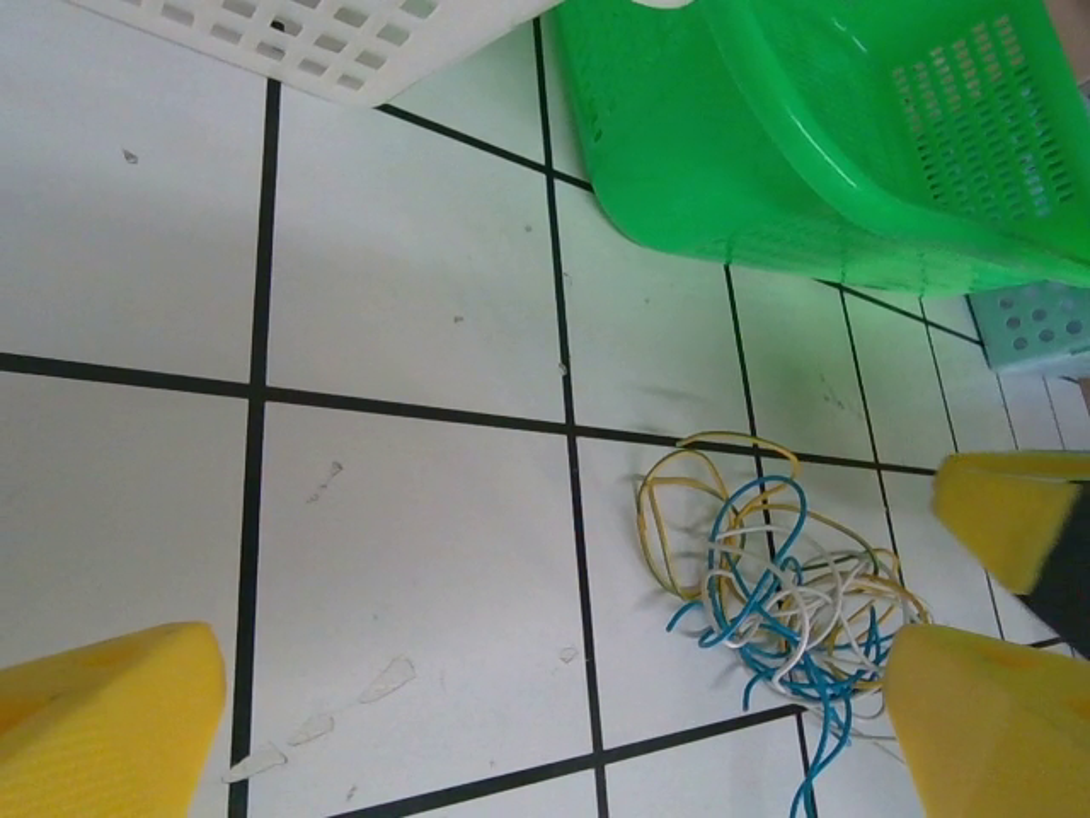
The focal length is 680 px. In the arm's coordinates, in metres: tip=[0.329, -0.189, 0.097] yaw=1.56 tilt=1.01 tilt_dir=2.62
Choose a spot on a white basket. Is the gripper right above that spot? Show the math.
White basket: at (358, 51)
Going straight down, the gripper lands at: (322, 662)
Offset right in the image ≈ -0.025 m (measured parallel to the ground, though from here the point appears right of the landing spot)
Offset up in the image ≈ 0.142 m
Image right, in the arm's axes = (cos(yaw), sin(yaw)) = (cos(1.56), sin(1.56)) = (0.011, 1.000)
Image up, in the arm's axes = (-sin(yaw), cos(yaw)) = (-1.000, 0.011)
Move = offset right × image right + offset up × image up = -0.025 × (0.011, 1.000) + 0.142 × (-1.000, 0.011) = (-0.142, -0.023) m
Goal = tip + move = (0.329, -0.189) + (-0.142, -0.023) = (0.187, -0.212) m
Length of the move = √((-0.142)² + (-0.023)²) = 0.144 m
Lined up (within 0.02 m)? 0.144 ≥ 0.02, so no
